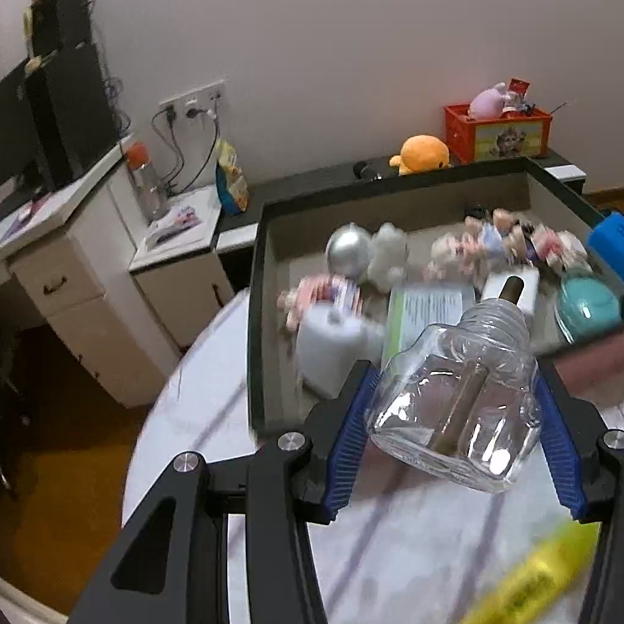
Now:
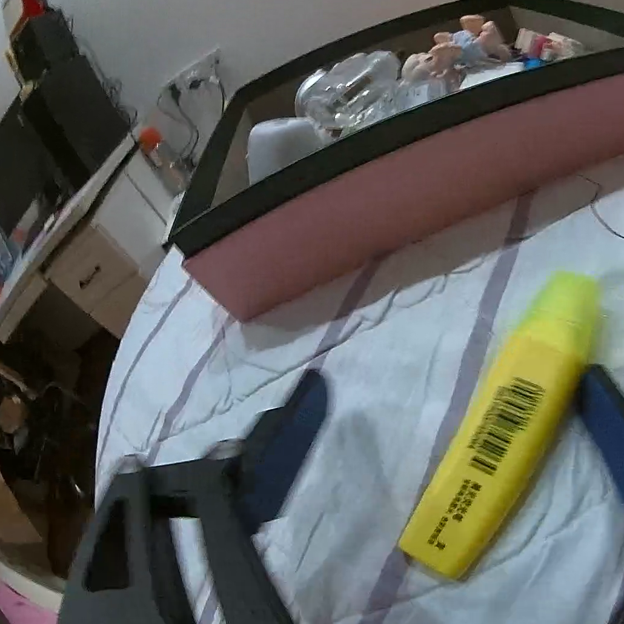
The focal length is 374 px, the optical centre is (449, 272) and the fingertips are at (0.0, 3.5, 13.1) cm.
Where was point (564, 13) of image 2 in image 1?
[574, 207]
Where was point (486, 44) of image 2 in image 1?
[512, 248]
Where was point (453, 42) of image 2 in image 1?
[482, 240]
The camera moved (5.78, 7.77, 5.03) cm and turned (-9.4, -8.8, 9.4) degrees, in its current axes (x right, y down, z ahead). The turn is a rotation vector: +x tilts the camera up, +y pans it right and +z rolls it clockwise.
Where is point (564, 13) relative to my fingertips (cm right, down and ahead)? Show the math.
In image 1: (574, 207)
Lens distortion: too large to triangulate
Estimated depth ≈ 22.8 cm
Right of the camera ≈ 8.9 cm
Down from the camera ≈ -20.1 cm
Offset = (right, down, depth) - fingertips = (8.9, -20.1, 22.8) - (0.0, 3.5, 13.1) = (8.9, -23.6, 9.7) cm
Is that point where the fingertips would close? no
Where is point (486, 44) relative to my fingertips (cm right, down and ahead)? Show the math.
In image 1: (512, 248)
Lens distortion: too large to triangulate
Estimated depth ≈ 21.2 cm
Right of the camera ≈ 2.5 cm
Down from the camera ≈ -15.0 cm
Offset = (right, down, depth) - fingertips = (2.5, -15.0, 21.2) - (0.0, 3.5, 13.1) = (2.5, -18.5, 8.1) cm
Is that point where the fingertips would close? no
